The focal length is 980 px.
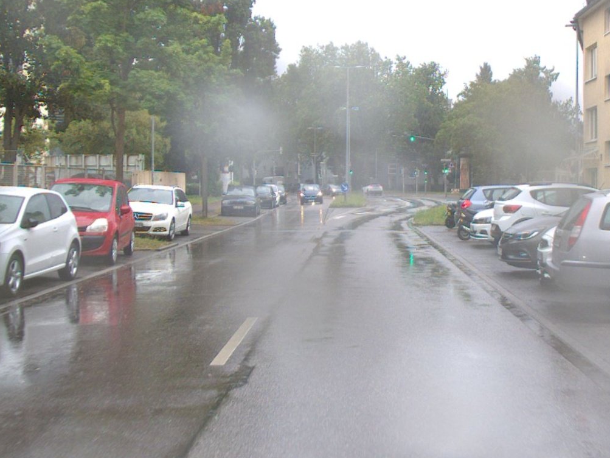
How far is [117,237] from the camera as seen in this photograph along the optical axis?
63.6 ft

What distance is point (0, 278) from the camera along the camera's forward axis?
13.5 metres

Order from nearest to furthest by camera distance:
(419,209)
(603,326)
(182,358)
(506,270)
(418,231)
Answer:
(182,358), (603,326), (506,270), (418,231), (419,209)

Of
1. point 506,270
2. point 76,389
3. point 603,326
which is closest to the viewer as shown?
point 76,389

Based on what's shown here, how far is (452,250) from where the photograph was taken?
2236cm

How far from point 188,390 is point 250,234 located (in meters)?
40.2

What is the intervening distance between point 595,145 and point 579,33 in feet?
18.5

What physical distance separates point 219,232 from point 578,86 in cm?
2154

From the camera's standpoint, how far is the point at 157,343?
968 cm

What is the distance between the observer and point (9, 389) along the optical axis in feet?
44.9

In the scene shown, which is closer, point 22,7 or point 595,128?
point 22,7

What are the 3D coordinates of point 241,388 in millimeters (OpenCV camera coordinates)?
(-469, 1133, 7482)

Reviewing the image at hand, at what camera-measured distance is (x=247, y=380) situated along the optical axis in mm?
7804

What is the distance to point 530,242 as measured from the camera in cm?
1632

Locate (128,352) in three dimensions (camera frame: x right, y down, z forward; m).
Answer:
(-1.59, 1.07, 9.11)

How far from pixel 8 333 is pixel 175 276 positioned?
13.7 metres

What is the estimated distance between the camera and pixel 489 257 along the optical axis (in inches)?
810

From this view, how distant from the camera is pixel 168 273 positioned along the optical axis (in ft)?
89.5

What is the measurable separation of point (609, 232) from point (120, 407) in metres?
6.89

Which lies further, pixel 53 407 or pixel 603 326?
pixel 603 326

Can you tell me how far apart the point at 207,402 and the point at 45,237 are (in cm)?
859

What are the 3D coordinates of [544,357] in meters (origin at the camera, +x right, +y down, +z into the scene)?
(2.14, 1.10, 8.73)

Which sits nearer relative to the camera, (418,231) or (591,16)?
(418,231)
